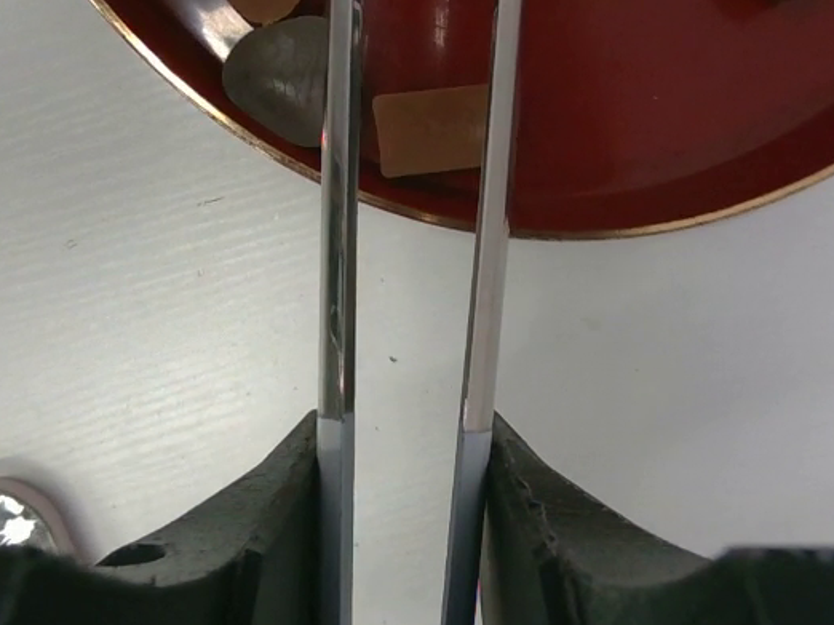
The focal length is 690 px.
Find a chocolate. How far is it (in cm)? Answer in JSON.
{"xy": [427, 128], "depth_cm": 18.2}
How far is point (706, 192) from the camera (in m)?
0.194
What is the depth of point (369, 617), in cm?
24.0
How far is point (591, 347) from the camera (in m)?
0.220
